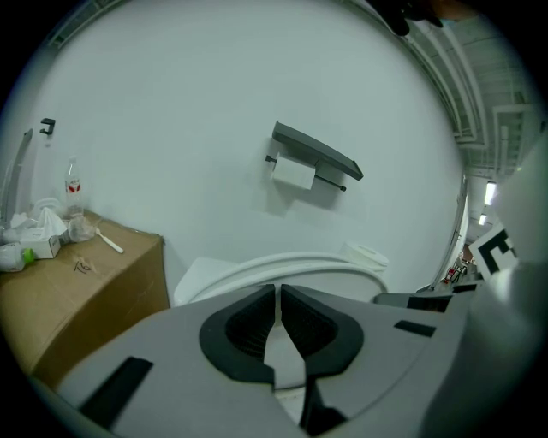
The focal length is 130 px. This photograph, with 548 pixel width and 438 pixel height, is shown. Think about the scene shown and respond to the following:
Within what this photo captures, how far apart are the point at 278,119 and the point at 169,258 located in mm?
588

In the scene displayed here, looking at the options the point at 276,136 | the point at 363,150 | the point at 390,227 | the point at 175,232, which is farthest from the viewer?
the point at 390,227

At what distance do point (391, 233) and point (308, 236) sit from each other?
0.498 meters

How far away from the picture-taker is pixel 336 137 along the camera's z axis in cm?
37.2

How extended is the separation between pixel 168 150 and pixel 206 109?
16.7 cm

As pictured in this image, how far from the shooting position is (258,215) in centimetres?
40.0

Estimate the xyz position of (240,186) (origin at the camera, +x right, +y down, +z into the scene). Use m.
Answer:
(-0.104, -0.097, 0.368)

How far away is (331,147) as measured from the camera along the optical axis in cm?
37.8

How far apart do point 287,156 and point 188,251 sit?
0.431m

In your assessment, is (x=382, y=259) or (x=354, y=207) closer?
(x=382, y=259)

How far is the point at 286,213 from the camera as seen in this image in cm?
41.6

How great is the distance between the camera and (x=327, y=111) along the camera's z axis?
34.2 cm

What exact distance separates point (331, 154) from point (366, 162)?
0.218m

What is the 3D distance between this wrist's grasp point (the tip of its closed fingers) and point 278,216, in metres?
0.310

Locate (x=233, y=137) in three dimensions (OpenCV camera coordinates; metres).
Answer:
(-0.121, -0.237, 0.324)

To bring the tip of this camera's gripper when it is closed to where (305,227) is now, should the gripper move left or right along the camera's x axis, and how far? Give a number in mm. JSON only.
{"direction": "right", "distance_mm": 95}

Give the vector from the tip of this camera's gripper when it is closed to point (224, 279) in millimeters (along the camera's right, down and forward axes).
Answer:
(-62, 10, 16)

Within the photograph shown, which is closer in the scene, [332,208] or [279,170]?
[279,170]

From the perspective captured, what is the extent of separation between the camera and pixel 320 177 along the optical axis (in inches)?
15.10

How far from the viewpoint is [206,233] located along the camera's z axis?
38.1 cm

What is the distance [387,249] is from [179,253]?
957 millimetres

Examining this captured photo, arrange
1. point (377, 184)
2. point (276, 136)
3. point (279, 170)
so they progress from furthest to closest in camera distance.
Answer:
1. point (377, 184)
2. point (279, 170)
3. point (276, 136)

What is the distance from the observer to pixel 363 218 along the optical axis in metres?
0.481

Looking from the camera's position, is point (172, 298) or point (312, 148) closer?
point (312, 148)

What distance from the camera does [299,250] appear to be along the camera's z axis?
18.10 inches

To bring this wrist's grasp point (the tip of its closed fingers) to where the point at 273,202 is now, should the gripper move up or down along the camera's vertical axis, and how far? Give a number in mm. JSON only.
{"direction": "up", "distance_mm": 108}

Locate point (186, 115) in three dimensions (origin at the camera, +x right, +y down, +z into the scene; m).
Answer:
(-0.266, -0.313, 0.276)
